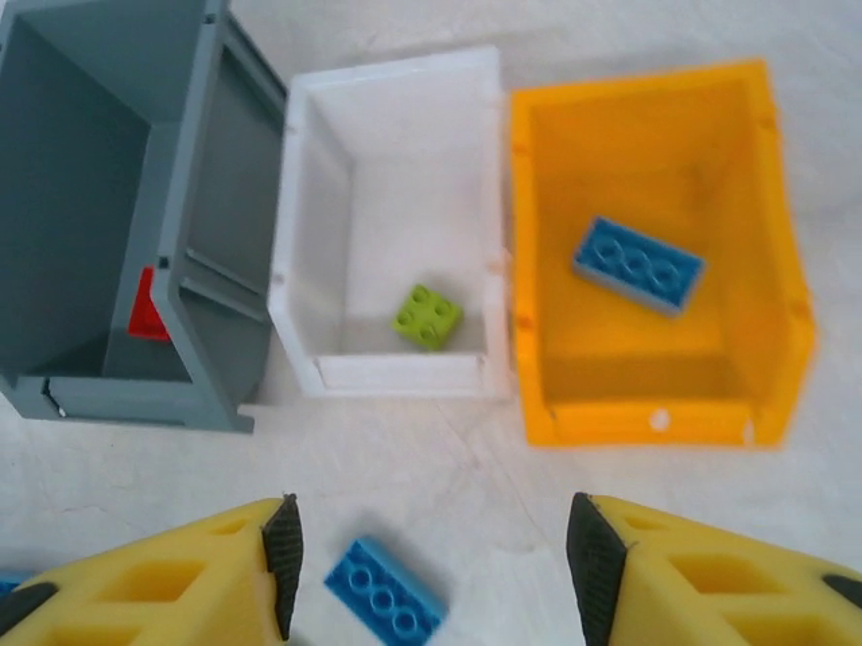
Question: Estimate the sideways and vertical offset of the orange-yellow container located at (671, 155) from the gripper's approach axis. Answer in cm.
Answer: 14 cm to the right, 3 cm up

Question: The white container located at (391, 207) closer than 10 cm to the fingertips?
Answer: no

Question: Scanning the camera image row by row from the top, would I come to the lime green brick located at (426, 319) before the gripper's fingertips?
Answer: yes

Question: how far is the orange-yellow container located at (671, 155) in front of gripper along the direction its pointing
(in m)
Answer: about 0.24 m

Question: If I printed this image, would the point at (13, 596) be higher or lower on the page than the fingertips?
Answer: lower

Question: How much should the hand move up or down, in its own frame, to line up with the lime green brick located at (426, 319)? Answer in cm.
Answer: 6 cm down

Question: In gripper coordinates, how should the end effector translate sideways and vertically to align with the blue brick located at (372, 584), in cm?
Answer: 3 cm to the left, 18 cm down

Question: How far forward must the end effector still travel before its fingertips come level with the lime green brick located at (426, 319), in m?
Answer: about 0.21 m

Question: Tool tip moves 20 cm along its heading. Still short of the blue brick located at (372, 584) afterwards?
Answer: no

